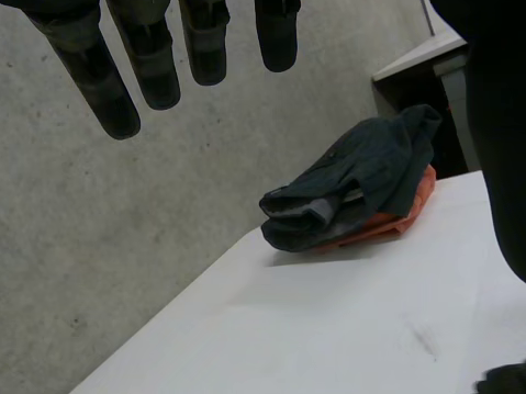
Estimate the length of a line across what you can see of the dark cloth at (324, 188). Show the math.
Physical span ≈ 25.7 cm
Edge pixels: (264, 210), (432, 151)
Apparent span = √((432 - 264)² + (210 - 151)²) = 178 px
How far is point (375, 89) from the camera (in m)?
1.701
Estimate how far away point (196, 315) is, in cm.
66.2
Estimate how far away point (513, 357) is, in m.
0.324
